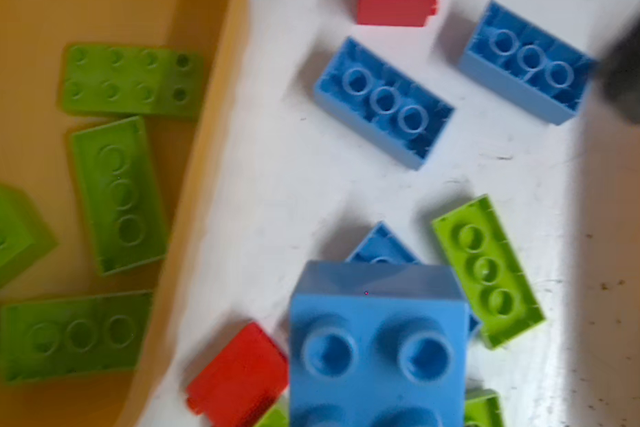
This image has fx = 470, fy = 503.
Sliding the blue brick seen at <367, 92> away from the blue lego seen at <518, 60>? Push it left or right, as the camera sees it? left
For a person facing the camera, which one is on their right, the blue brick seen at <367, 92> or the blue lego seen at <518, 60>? the blue brick
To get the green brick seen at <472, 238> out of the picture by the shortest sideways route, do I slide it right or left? right
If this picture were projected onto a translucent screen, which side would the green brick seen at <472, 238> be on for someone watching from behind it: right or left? left
